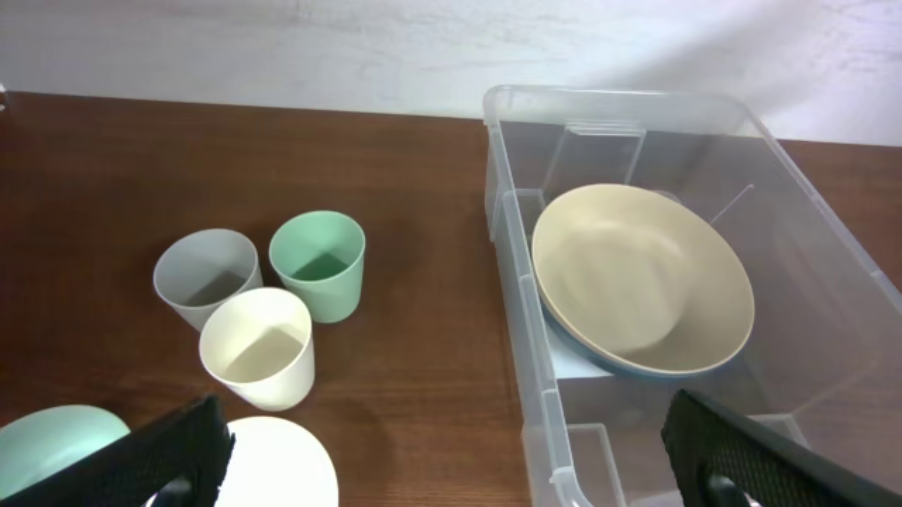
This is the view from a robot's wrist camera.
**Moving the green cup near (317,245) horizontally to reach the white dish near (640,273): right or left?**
Right

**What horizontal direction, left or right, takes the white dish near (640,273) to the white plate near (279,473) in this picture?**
Left

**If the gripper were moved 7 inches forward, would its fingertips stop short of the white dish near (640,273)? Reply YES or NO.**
YES

